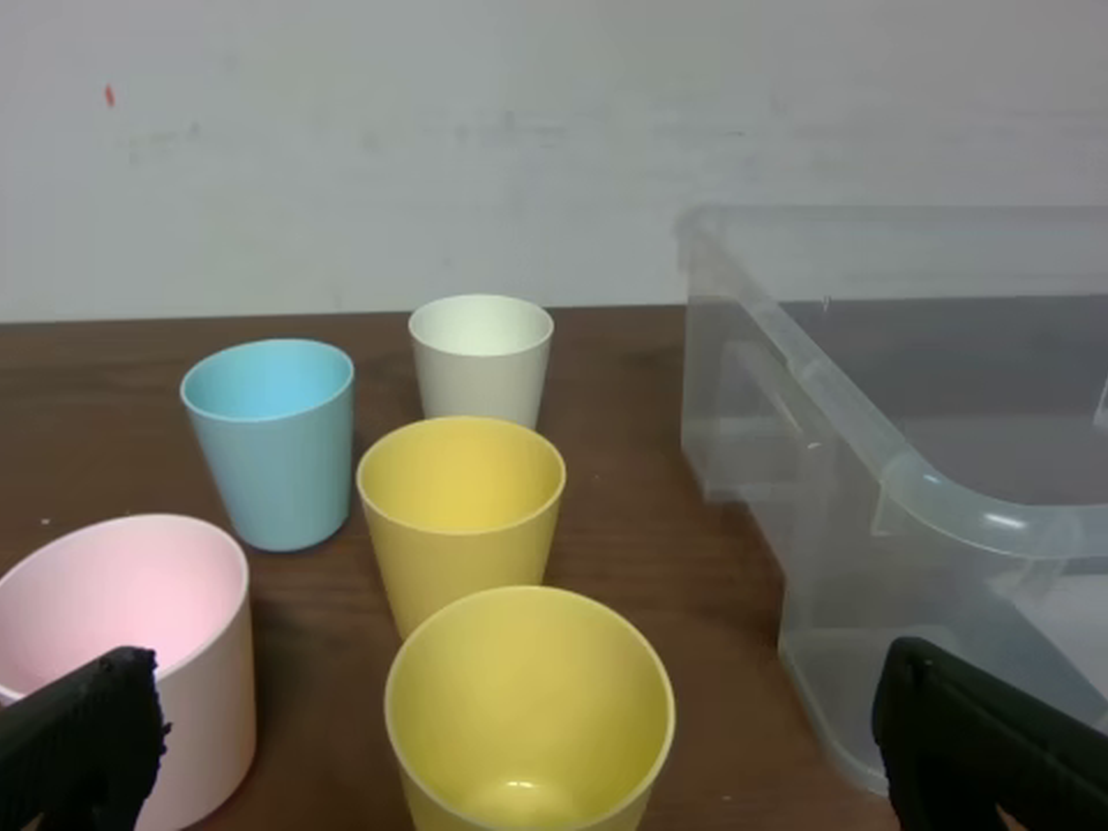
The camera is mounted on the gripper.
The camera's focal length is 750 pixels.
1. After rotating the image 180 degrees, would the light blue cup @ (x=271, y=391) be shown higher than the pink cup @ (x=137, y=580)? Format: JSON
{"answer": "no"}
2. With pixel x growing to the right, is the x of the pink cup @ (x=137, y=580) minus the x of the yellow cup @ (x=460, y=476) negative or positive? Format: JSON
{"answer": "negative"}
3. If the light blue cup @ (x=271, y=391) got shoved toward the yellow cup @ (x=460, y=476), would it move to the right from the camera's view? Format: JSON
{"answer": "yes"}
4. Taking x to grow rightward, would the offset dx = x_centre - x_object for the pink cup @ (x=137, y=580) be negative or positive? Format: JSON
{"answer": "positive"}
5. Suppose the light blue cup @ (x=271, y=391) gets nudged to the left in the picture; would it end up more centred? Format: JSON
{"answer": "no"}
